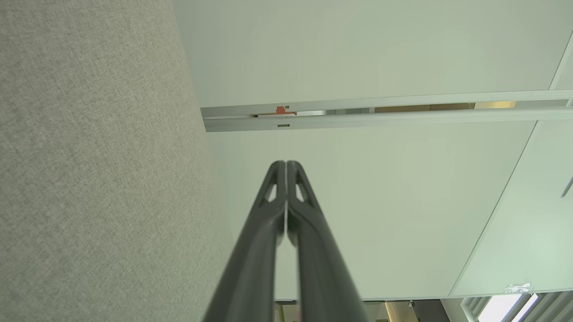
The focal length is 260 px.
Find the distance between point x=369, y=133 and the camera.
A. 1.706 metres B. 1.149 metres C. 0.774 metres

C. 0.774 metres

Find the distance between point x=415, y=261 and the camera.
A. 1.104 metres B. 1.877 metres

A. 1.104 metres

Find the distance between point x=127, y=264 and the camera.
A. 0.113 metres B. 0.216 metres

B. 0.216 metres

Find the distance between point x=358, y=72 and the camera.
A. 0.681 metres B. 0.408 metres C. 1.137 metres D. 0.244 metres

A. 0.681 metres

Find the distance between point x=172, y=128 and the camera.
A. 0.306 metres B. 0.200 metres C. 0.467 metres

A. 0.306 metres

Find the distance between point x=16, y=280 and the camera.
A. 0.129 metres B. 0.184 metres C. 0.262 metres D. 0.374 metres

A. 0.129 metres

